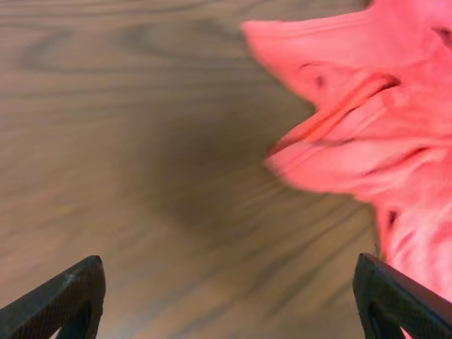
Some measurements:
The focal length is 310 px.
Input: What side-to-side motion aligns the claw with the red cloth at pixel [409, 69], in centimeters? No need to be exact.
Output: 18 centimeters right
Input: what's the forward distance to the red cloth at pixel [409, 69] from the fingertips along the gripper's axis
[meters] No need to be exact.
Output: 0.25 meters
